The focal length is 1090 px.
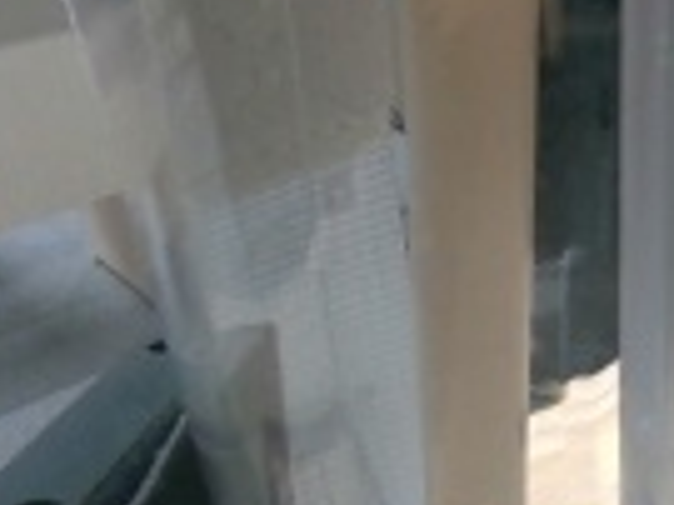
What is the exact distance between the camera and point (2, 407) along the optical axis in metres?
1.854

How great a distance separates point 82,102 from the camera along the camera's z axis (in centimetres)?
160.9

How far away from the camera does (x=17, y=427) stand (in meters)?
1.789

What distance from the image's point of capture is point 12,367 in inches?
76.91

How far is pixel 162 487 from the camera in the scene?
0.263ft

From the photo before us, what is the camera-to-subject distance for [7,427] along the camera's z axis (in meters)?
1.793

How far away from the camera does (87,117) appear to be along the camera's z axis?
5.320ft
